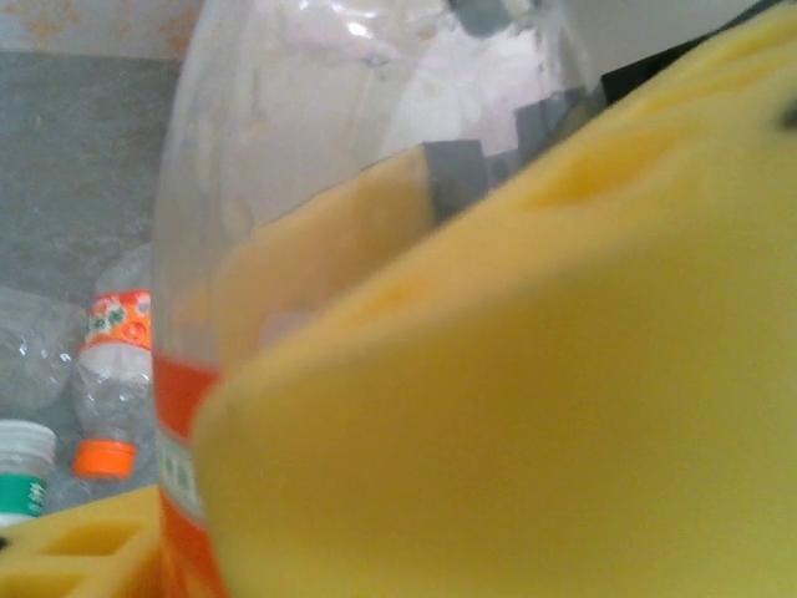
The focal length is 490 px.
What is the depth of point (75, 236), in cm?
37.7
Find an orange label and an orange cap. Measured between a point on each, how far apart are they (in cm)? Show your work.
Orange label: pixel (120, 318), depth ≈ 30.4 cm
Orange cap: pixel (101, 457), depth ≈ 27.4 cm
Difference across the image ≈ 7.8 cm
Depth difference = 30.4 - 27.4 = 3.0 cm
Distance = √(difference across the image² + depth difference²) = √(7.8² + 3.0²) = 8.4 cm
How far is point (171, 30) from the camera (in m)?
0.541
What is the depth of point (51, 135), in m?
0.416
